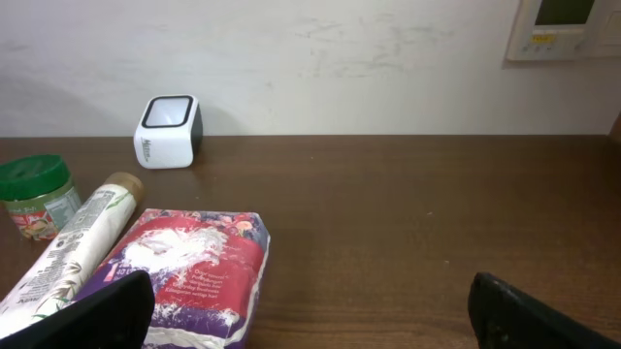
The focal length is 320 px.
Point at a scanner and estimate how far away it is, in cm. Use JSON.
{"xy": [167, 131], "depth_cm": 49.5}
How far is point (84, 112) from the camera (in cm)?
62.1
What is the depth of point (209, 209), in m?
0.418
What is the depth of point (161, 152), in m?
0.501
